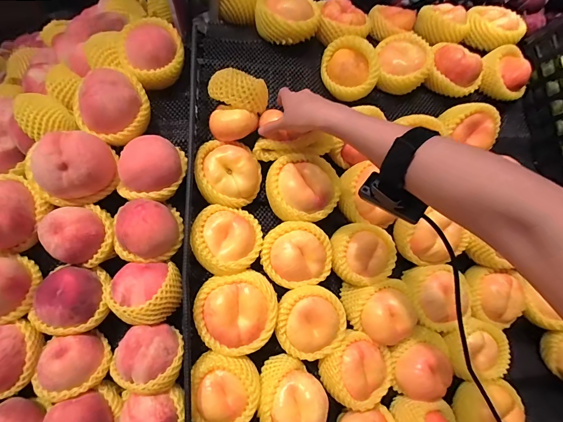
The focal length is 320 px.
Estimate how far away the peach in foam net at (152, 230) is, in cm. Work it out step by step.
Edge pixels: (113, 230), (182, 230)
True size ≈ 9.5 cm
Size in the image = 182 - 113 = 69 px
Distance from the camera = focal length · true size / size in the image = 320 · 9.5 / 69 = 44.1 cm
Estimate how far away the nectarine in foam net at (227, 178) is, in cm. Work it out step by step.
Edge pixels: (236, 142), (236, 208)
True size ≈ 10.1 cm
Size in the image = 208 - 142 = 66 px
Distance from the camera = focal length · true size / size in the image = 320 · 10.1 / 66 = 49.0 cm
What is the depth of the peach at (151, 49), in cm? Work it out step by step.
Edge pixels: (151, 17), (151, 90)
True size ≈ 11.6 cm
Size in the image = 90 - 17 = 73 px
Distance from the camera = focal length · true size / size in the image = 320 · 11.6 / 73 = 50.8 cm
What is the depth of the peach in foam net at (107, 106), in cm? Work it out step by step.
Edge pixels: (112, 67), (112, 145)
True size ≈ 11.6 cm
Size in the image = 145 - 67 = 78 px
Distance from the camera = focal length · true size / size in the image = 320 · 11.6 / 78 = 47.6 cm
